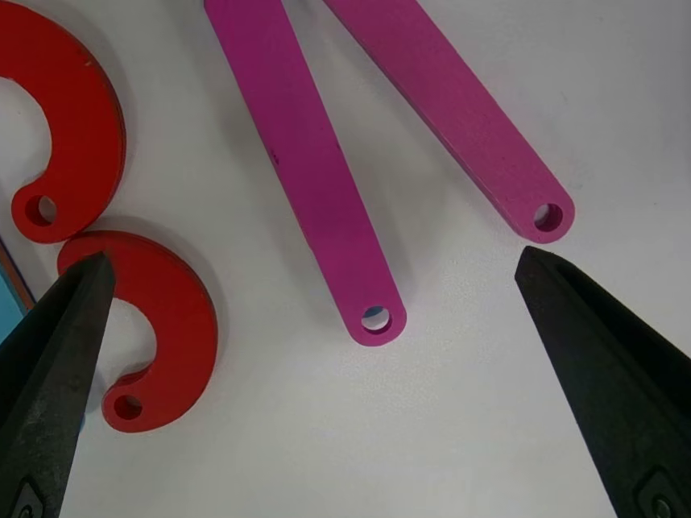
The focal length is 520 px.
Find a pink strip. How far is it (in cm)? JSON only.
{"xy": [395, 31], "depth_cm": 14.6}
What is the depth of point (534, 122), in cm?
16.0
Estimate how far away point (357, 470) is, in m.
0.198
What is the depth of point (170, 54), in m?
0.152
